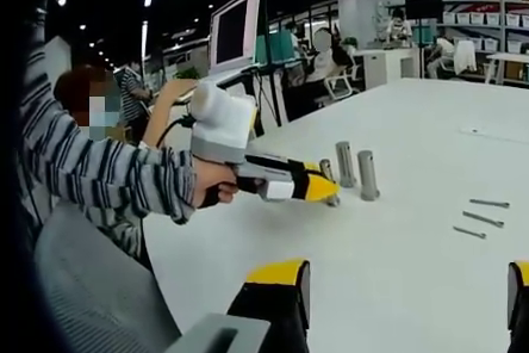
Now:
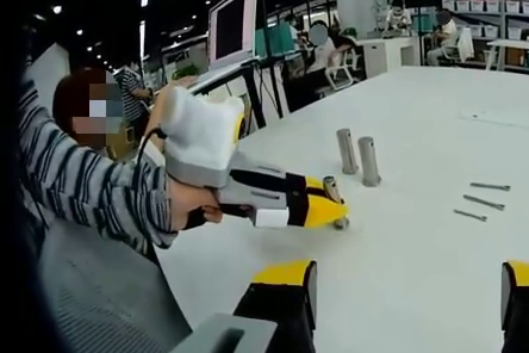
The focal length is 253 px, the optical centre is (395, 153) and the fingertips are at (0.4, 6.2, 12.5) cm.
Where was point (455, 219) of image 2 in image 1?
[454, 236]
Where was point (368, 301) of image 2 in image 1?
[364, 311]
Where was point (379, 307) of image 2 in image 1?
[375, 317]
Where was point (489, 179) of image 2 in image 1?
[488, 196]
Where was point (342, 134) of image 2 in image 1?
[341, 146]
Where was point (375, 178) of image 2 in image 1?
[374, 192]
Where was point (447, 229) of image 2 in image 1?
[446, 245]
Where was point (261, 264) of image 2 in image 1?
[255, 262]
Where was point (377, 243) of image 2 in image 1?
[374, 256]
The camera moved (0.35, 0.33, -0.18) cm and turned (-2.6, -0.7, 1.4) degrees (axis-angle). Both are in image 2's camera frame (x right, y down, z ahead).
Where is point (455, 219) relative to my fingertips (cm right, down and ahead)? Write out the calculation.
Same point in image 1: (454, 236)
Lens distortion: small
Corrected for the turn = (454, 236) rotated by (2.6, 0.7, -1.4) degrees = (458, 222)
Parallax in x = 458 - 455 = 3 px, too small to triangulate
Estimated depth ≈ 26.3 cm
Right of the camera ≈ 6.6 cm
Down from the camera ≈ 7.2 cm
Offset = (right, down, depth) - fingertips = (6.6, 7.2, 26.3) - (0.4, 6.2, 12.5) = (6.2, 1.0, 13.8) cm
If I closed now, would that point be between the fingertips? no
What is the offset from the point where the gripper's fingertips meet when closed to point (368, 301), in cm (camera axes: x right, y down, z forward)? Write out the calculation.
Same point in image 1: (364, 311)
Lens distortion: too large to triangulate
Estimated depth ≈ 18.4 cm
Right of the camera ≈ -2.2 cm
Down from the camera ≈ 12.3 cm
Offset = (right, down, depth) - fingertips = (-2.2, 12.3, 18.4) - (0.4, 6.2, 12.5) = (-2.6, 6.1, 5.9) cm
If I closed now, would that point be between the fingertips? no
